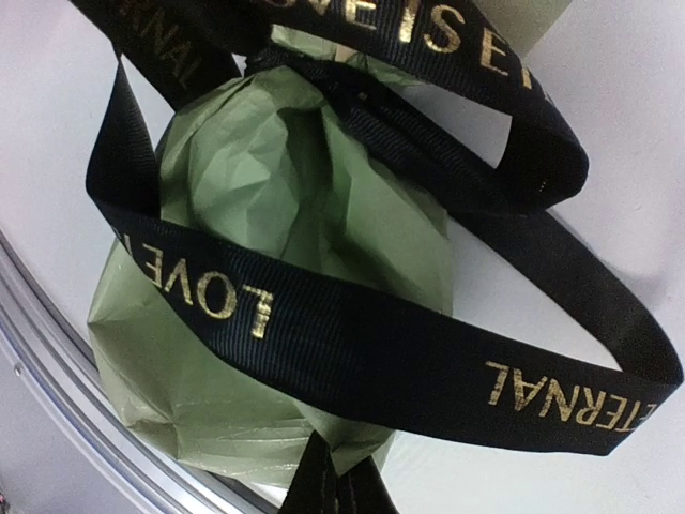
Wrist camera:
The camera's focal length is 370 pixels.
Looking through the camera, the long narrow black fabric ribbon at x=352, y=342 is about 2.3 in away.
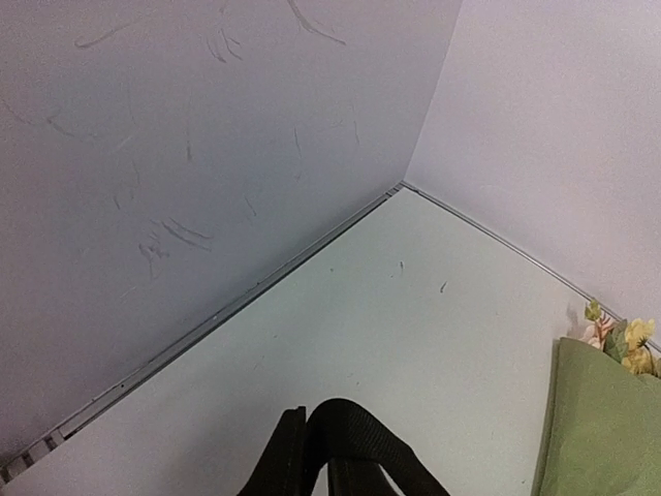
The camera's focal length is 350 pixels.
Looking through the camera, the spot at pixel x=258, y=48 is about 8.7 in away.
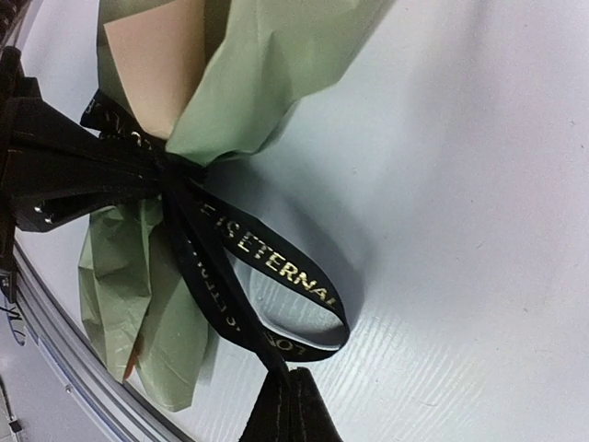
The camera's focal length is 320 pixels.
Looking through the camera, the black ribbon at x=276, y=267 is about 6.1 in away.
